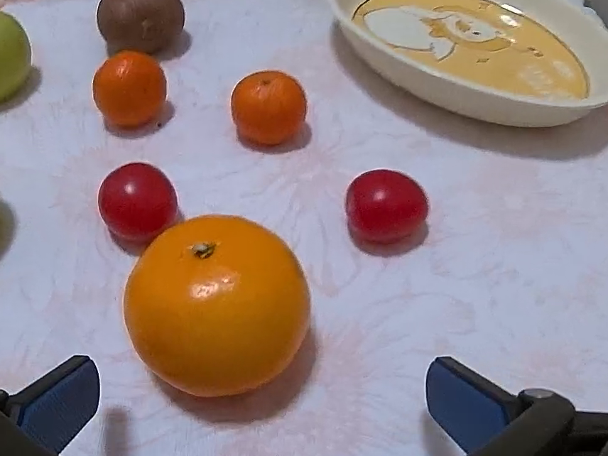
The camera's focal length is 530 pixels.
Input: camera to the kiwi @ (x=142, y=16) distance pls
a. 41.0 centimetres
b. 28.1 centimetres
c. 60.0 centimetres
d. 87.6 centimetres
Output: b. 28.1 centimetres
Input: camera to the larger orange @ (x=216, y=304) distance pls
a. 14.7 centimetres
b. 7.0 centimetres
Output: a. 14.7 centimetres
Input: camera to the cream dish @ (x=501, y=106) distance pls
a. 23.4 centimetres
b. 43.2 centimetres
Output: a. 23.4 centimetres
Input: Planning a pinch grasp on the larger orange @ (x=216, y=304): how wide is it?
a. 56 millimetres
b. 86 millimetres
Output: a. 56 millimetres
